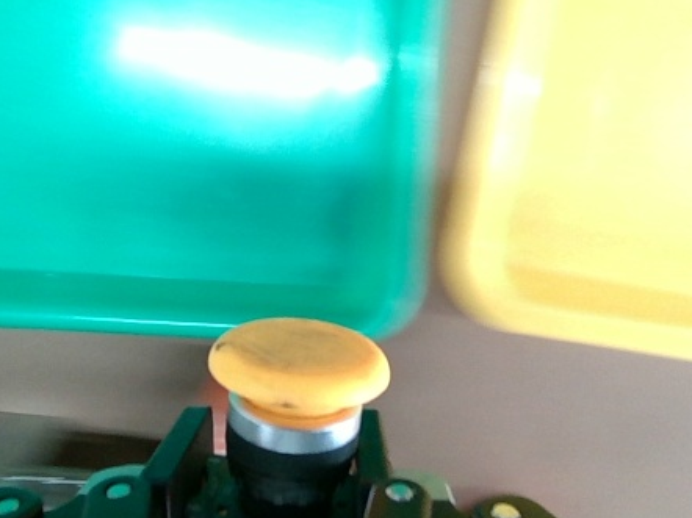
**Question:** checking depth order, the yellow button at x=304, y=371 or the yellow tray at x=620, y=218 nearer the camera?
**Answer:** yellow button

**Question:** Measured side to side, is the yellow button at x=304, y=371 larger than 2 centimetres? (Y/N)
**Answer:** Y

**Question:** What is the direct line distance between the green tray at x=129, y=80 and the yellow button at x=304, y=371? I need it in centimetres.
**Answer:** 19.3

